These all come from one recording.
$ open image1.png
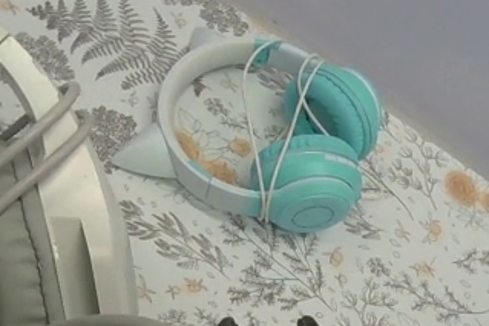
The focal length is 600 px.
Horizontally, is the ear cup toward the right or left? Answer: left
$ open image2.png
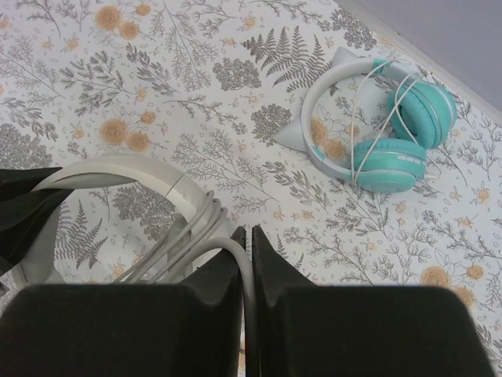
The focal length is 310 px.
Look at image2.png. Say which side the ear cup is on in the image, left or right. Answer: right
